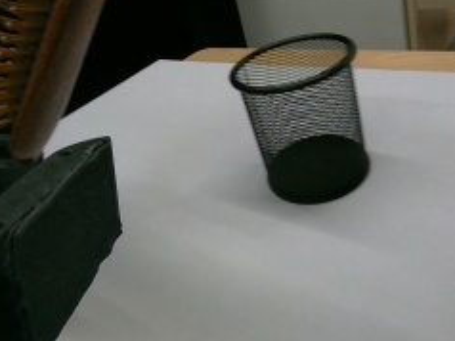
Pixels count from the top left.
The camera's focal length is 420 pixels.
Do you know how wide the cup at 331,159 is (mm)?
75 mm

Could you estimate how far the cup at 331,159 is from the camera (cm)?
29.0 cm

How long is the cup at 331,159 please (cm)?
12.7 cm

